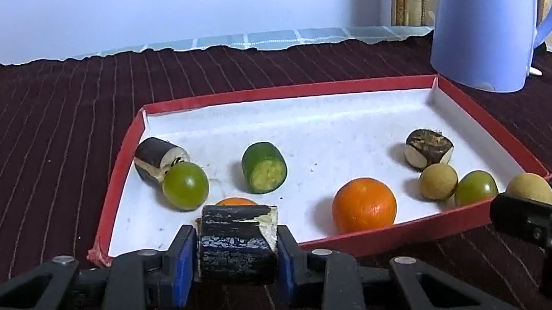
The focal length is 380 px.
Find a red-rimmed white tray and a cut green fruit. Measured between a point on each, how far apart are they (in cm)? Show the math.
Red-rimmed white tray: at (335, 133), depth ≈ 35.2 cm
Cut green fruit: at (264, 168), depth ≈ 28.3 cm
Gap in the image plane ≈ 7.8 cm
Depth gap = 35.2 - 28.3 = 6.9 cm
Straight-line distance = √(gap in the image plane² + depth gap²) = √(7.8² + 6.9²) = 10.4 cm
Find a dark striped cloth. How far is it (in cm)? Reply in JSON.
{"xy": [8, 184], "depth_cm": 32.9}
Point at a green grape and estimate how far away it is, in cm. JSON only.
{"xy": [477, 186], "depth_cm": 22.9}
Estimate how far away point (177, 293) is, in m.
0.10
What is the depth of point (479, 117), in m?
0.31
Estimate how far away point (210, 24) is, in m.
0.92
